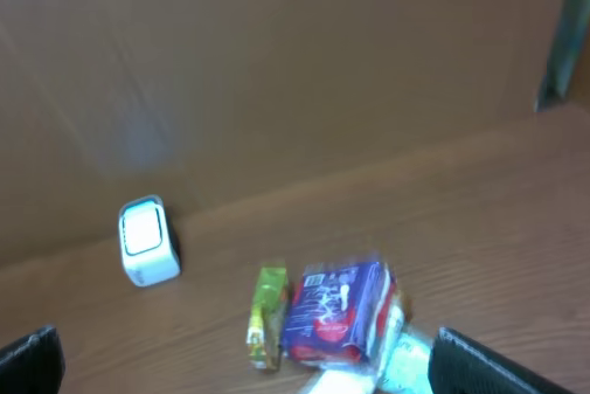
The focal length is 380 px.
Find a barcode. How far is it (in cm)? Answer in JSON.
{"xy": [313, 280], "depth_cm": 51.3}
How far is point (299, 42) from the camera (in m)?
0.57
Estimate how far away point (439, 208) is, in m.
0.60
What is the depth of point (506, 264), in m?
0.51
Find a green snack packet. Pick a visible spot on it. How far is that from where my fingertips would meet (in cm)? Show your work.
Where the fingertips would meet: at (243, 348), depth ≈ 9.5 cm
Green snack packet: at (272, 288), depth ≈ 52.8 cm
Ahead = object depth − fingertip depth = 52.8 − 9.5 = 43.3 cm
Right of the fingertips ≈ 4.0 cm
Down from the fingertips ≈ 7.6 cm
Total distance = √(ahead² + right² + down²) = √(43.3² + 4.0² + 7.6²) = 44.1 cm
